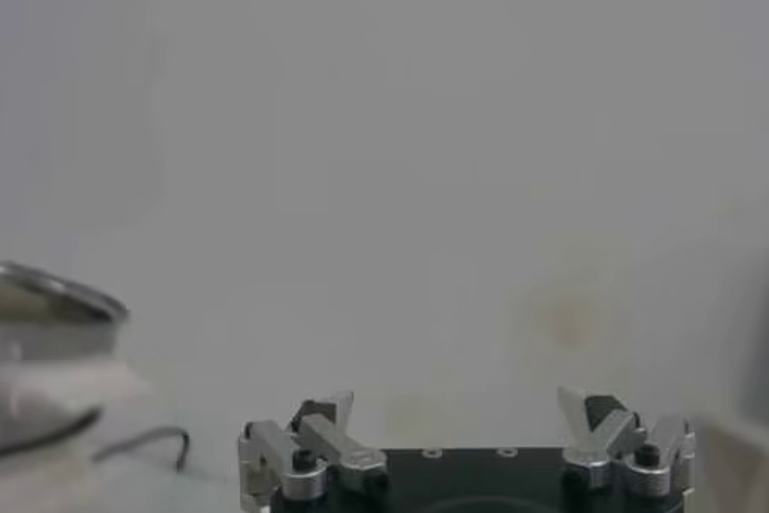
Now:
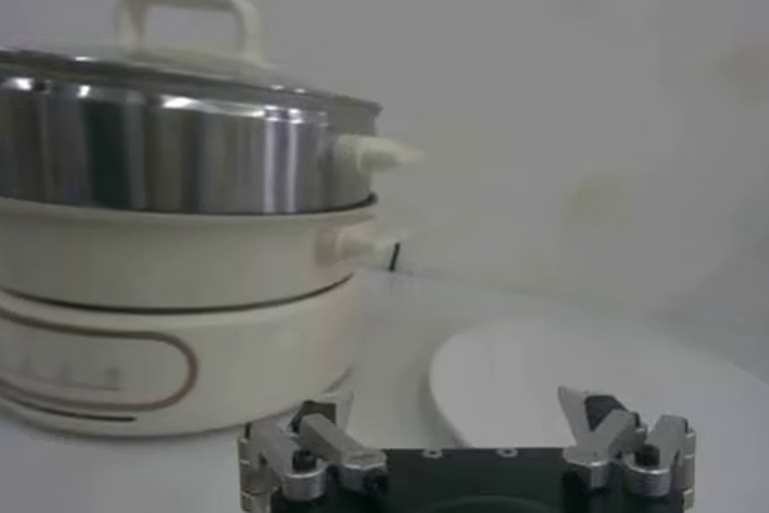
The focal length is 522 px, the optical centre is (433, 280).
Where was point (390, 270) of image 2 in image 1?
[178, 468]
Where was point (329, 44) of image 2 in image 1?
[164, 217]
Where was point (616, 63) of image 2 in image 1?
[448, 289]
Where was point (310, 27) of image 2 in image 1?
[148, 196]
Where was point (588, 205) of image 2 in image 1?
[407, 427]
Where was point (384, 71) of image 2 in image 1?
[216, 254]
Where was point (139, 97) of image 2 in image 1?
out of view
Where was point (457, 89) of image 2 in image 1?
[289, 285]
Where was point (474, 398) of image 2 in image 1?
out of view
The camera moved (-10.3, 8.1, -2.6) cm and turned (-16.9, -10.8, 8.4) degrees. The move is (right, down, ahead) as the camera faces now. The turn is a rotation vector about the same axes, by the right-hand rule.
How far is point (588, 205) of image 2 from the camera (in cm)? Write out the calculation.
Match in image 1: (407, 427)
Lens distortion: small
Corrected for the turn = (407, 427) rotated by (16.9, 10.8, -8.4) degrees = (515, 265)
Parallax in x = 515 - 588 = -73 px
Pixels from centre = 515 - 433 = 82 px
Depth = (focal length * move right - pixels from centre * move ahead) / parallax = (522 * (-10.3) - 82 * (-2.6)) / (-73) = (-5376.6 - (-213.2)) / (-73) = -5163.4 / (-73) = 70.7 cm
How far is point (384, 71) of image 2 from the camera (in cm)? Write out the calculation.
Match in image 1: (216, 254)
Lens distortion: small
Corrected for the turn = (216, 254) rotated by (16.9, 10.8, -8.4) degrees = (304, 125)
Parallax in x = 304 - 384 = -80 px
Pixels from centre = 304 - 433 = -129 px
Depth = (focal length * move right - pixels from centre * move ahead) / parallax = (522 * (-10.3) - (-129) * (-2.6)) / (-80) = (-5376.6 - 335.4) / (-80) = -5712 / (-80) = 71.4 cm
